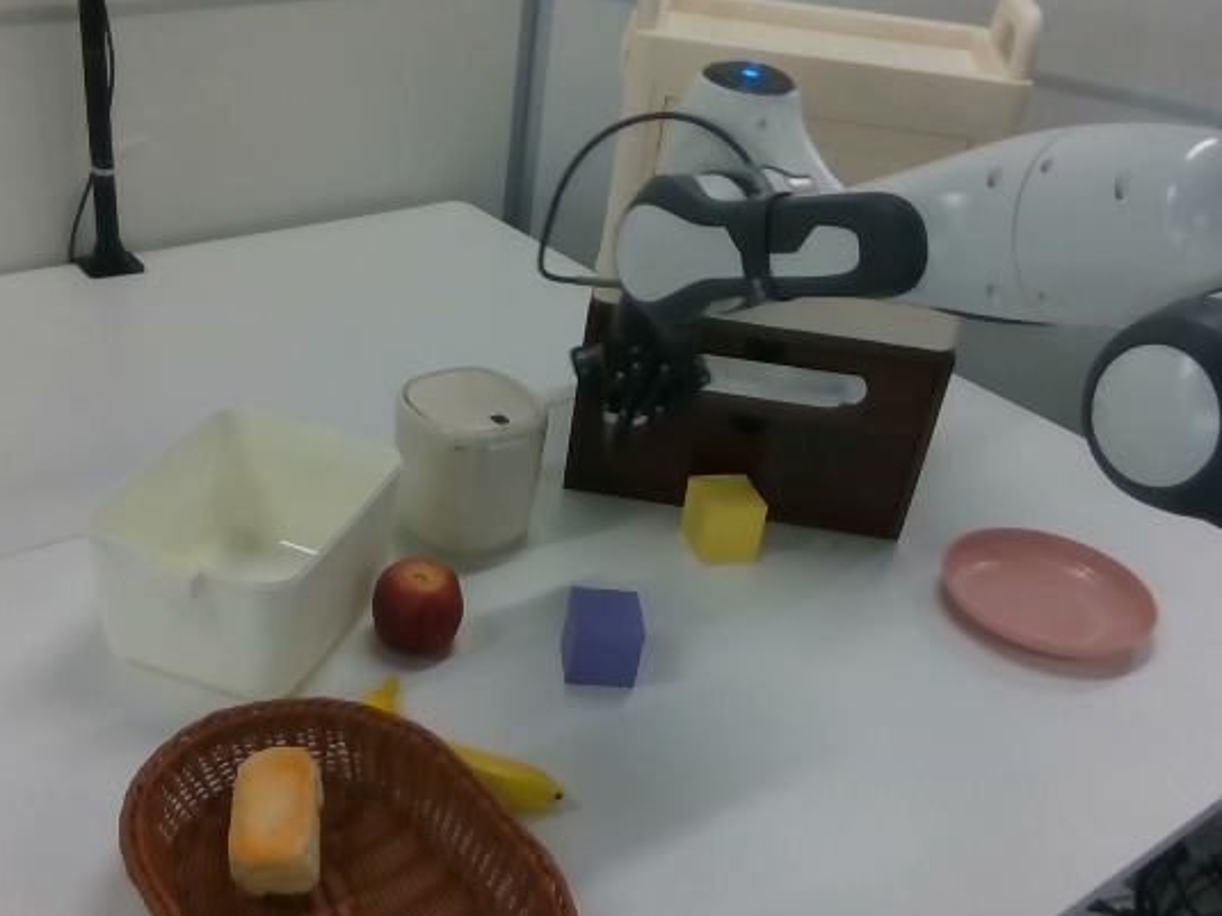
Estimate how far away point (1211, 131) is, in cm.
70.2
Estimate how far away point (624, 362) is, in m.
1.174
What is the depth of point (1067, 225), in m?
0.730
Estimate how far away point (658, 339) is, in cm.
112.8
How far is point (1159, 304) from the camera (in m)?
0.719
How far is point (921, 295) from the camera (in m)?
0.814
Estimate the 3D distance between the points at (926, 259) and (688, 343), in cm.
35.3
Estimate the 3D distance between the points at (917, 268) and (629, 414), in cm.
44.7
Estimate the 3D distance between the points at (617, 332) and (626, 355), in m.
0.027
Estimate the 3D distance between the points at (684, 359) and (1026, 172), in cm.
44.3
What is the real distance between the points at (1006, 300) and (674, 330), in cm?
36.3
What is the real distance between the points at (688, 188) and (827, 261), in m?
0.133
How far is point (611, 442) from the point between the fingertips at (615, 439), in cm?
1.4
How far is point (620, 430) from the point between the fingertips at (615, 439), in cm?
2.3
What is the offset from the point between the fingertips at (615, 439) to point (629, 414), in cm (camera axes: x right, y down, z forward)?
1.0, -2.0, -2.8
